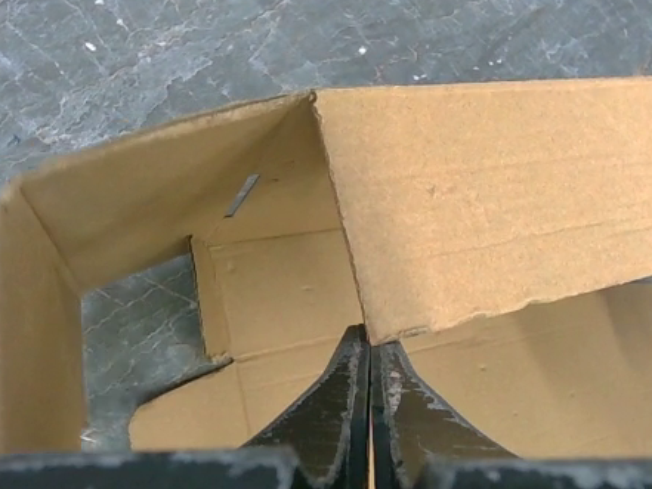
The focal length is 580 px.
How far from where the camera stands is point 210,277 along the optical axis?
29.1 cm

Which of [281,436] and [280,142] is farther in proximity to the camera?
[280,142]

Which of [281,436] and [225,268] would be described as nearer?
[281,436]

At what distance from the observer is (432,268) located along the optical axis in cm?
13.1

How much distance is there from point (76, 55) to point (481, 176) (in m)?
0.247

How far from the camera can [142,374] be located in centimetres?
28.3

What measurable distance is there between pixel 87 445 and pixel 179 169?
0.542 feet

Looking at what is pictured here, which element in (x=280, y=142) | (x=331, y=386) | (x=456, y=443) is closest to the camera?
(x=456, y=443)

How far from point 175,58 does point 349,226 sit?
0.232 m

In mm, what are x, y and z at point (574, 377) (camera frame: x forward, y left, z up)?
(352, -158, -85)

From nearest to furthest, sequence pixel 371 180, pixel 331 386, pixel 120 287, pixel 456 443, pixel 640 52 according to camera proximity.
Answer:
1. pixel 456 443
2. pixel 331 386
3. pixel 371 180
4. pixel 120 287
5. pixel 640 52

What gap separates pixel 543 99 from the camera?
155 mm

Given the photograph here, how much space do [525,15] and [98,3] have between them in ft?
0.917

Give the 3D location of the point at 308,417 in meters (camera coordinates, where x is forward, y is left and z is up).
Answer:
(0.089, 0.003, -0.027)

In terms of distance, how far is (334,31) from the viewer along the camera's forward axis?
0.355 meters

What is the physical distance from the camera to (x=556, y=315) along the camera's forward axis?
1.175 feet

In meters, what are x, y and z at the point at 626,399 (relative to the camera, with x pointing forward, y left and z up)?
(0.361, -0.198, -0.102)

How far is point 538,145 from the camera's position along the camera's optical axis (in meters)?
0.149

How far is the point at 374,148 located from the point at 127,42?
22.9 cm

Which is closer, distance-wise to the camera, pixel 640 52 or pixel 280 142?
pixel 280 142

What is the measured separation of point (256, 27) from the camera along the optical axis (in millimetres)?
340

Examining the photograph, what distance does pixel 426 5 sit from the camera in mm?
381

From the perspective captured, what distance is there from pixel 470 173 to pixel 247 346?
0.600 ft
